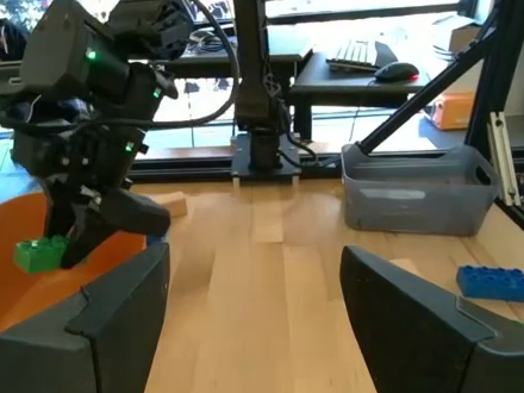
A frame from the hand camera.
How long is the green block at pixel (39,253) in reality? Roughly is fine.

0.05 m.

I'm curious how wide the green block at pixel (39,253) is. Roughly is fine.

0.03 m.

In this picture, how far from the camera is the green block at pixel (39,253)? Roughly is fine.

0.37 m.

